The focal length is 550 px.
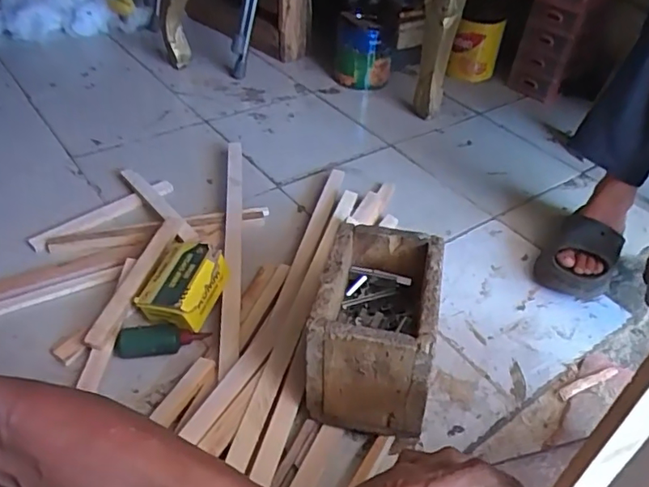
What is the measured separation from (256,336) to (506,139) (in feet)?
2.63

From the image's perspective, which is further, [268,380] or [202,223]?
[202,223]

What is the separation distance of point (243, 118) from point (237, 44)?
180mm

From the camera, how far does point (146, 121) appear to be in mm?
1172

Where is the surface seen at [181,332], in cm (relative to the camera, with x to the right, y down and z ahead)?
(-19.8, 12.3, 76.4)

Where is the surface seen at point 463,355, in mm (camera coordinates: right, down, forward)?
(201, 162, 799)

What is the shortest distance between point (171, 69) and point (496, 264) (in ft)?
2.90

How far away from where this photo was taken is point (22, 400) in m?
0.37

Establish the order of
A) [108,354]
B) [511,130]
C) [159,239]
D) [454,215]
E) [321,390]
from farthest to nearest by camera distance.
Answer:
[511,130] > [454,215] > [159,239] > [108,354] > [321,390]

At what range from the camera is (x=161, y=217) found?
922 mm

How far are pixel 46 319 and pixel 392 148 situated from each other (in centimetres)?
74.2

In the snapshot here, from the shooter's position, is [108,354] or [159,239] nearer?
[108,354]

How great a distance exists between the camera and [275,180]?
1.06m

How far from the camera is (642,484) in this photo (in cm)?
42.8

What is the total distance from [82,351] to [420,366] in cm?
44.8

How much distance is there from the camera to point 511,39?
1.47m

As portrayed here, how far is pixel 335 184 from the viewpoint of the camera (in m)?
1.06

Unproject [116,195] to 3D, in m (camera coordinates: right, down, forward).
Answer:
(-0.372, -0.086, 0.983)

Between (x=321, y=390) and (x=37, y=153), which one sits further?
(x=37, y=153)

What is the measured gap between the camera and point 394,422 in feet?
2.10

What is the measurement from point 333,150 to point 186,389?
613 mm

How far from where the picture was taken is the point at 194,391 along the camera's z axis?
2.286 feet

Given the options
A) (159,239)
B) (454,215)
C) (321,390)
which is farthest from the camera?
(454,215)
